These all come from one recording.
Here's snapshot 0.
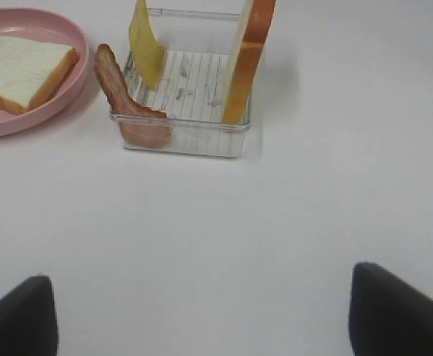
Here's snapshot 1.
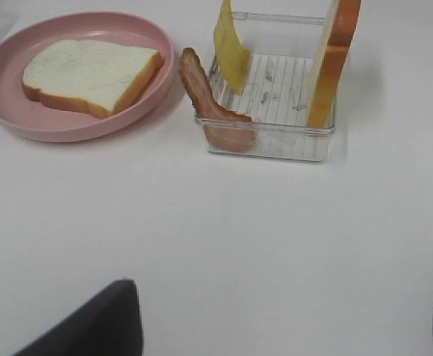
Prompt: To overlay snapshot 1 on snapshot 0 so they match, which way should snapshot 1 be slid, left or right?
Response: left

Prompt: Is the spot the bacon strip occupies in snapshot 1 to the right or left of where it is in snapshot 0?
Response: right

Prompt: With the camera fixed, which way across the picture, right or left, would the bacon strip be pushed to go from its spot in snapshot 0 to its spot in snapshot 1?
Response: right

